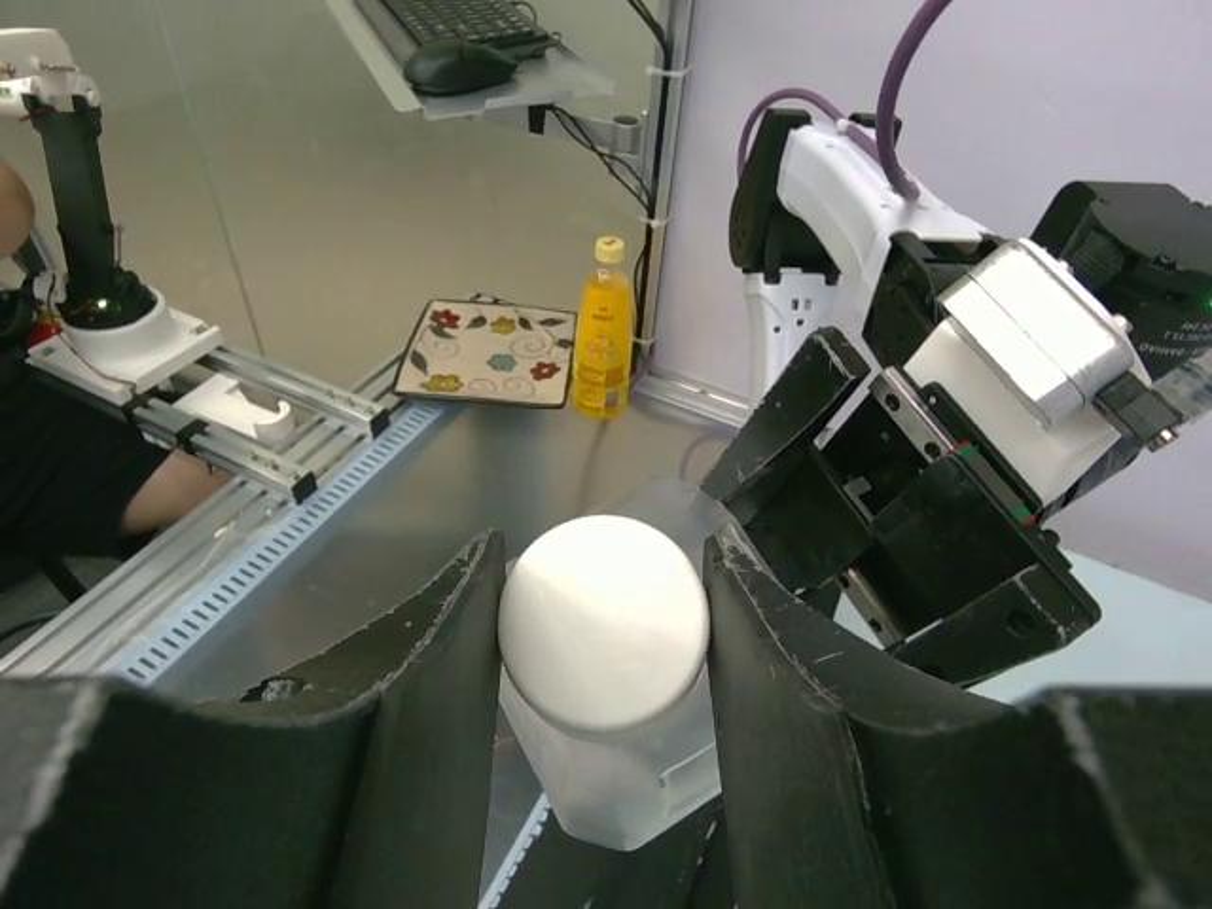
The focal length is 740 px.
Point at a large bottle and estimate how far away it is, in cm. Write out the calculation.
Position in the image: (608, 303)
Opposite edges: (578, 326), (633, 330)
Size in pixels = √((633 − 578)² + (330 − 326)²) = 55 px
True size ≈ 6.2 cm
Depth = focal length × true size ÷ size in pixels = 740 × 6.2 ÷ 55 = 83.4 cm
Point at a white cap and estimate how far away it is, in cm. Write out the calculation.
Position in the image: (603, 605)
Opposite edges: (577, 520), (629, 727)
Size in pixels = √((629 − 577)² + (727 − 520)²) = 213 px
True size ≈ 4.0 cm
Depth = focal length × true size ÷ size in pixels = 740 × 4.0 ÷ 213 = 13.9 cm
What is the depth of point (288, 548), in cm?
73.4
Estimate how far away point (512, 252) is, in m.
1.04
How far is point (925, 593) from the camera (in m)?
0.24
